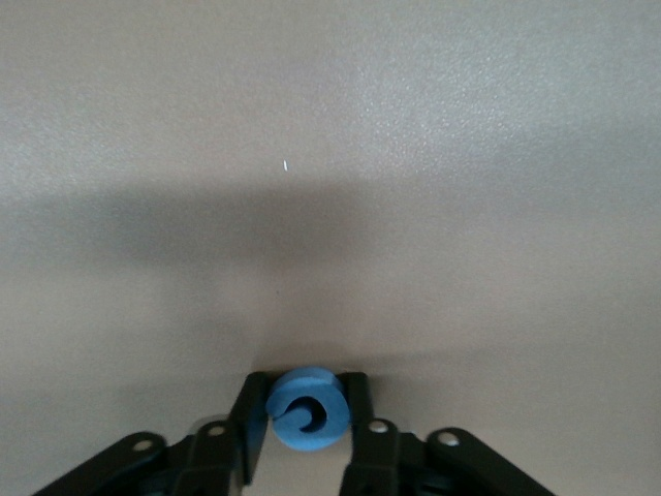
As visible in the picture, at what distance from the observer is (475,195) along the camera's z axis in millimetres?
142

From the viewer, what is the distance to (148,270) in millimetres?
148

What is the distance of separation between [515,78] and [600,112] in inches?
1.26

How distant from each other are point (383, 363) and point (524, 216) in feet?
0.25

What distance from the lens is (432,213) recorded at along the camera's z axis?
0.14m

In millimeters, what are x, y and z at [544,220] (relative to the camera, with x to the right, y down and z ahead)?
(76, -10, 143)

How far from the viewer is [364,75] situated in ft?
0.44

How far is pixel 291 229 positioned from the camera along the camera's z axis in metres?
0.14

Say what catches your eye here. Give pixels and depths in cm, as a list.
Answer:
- blue round letter (306,409): 14.9 cm

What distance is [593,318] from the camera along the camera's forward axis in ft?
0.49

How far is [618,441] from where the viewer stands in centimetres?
16.1

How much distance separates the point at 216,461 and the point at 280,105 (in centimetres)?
10.9

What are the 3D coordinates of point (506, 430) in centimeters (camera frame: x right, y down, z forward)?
(7.0, 7.3, 16.0)

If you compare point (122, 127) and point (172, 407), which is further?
point (172, 407)

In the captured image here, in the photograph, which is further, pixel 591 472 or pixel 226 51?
pixel 591 472

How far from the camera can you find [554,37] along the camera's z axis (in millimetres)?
131

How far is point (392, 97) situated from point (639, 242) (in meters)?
0.10
